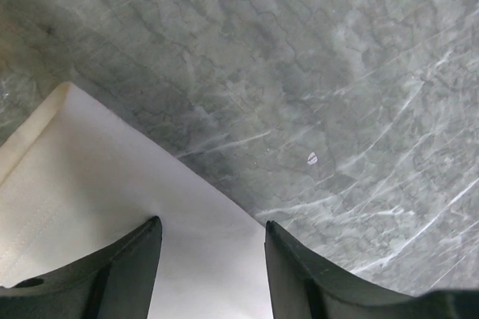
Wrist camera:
1. The cream cloth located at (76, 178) sideways from the fingers: how far? Report lengths in inches. Digits only. Use signs: + is right.
-2
2. Find the depth of the cream cloth. Report lengths in inches. Digits only.
5
